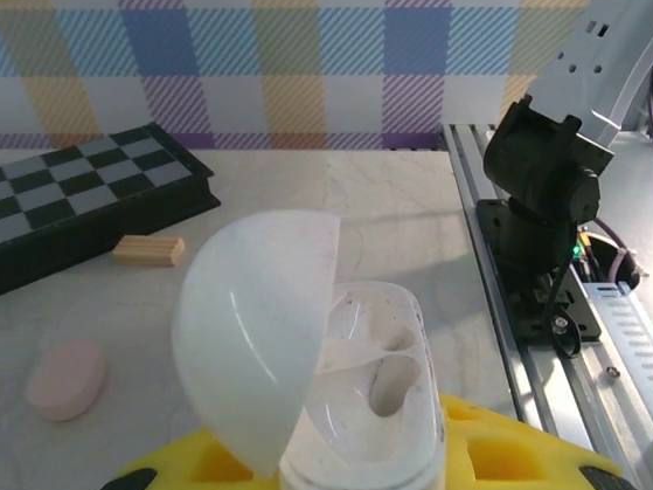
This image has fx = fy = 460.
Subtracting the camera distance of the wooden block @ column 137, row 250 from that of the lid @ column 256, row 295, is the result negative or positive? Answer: negative
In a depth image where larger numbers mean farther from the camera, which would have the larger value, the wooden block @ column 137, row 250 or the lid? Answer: the wooden block
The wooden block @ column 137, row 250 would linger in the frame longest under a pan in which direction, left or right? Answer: left
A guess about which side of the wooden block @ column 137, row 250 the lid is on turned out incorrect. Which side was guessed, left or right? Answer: left
